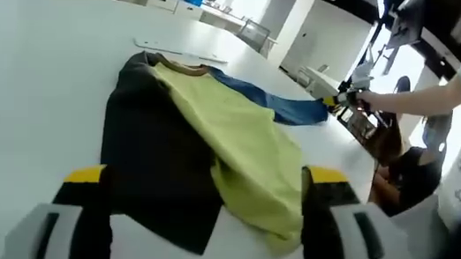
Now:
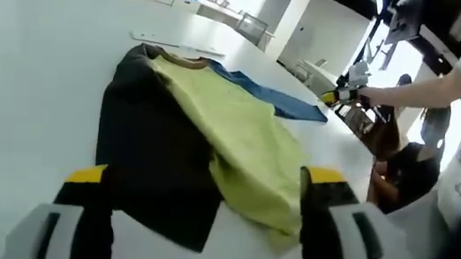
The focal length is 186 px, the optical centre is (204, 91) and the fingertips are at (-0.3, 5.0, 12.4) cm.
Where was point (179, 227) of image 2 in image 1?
[180, 230]
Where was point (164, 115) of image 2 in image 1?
[166, 122]
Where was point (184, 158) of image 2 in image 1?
[185, 163]
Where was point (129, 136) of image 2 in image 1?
[131, 142]
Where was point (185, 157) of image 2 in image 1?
[186, 162]
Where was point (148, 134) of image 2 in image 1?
[150, 140]
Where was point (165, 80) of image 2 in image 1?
[166, 87]
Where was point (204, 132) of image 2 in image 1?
[205, 138]
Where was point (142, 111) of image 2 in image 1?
[144, 118]
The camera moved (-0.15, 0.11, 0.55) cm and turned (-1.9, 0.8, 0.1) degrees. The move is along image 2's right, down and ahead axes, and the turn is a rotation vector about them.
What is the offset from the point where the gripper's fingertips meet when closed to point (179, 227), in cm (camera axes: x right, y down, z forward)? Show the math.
Match in image 1: (180, 230)
Lens distortion: too large to triangulate
Depth ≈ 12.7 cm
Right of the camera ≈ -2.2 cm
Down from the camera ≈ 11.7 cm
Offset = (right, down, depth) − fingertips = (-2.2, 11.7, 12.7) − (-0.3, 5.0, 12.4) = (-1.9, 6.7, 0.3) cm
Between the fingers? no
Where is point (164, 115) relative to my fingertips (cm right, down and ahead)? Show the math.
Match in image 1: (166, 122)
Lens distortion: small
Corrected for the turn = (166, 122) rotated by (1.9, -0.8, -0.1) degrees = (164, 116)
Disparity in y = 116 − 115 = 1 px, too small to triangulate
Depth ≈ 21.9 cm
Right of the camera = (x − centre x) × depth ÷ focal length = (164 − 204) × 21.9 ÷ 186 = -4.7 cm
Down from the camera = (y − centre y) × depth ÷ focal length = (115 − 91) × 21.9 ÷ 186 = 2.8 cm
Offset = (right, down, depth) − fingertips = (-4.7, 2.8, 21.9) − (-0.3, 5.0, 12.4) = (-4.4, -2.2, 9.5) cm
Between the fingers? no
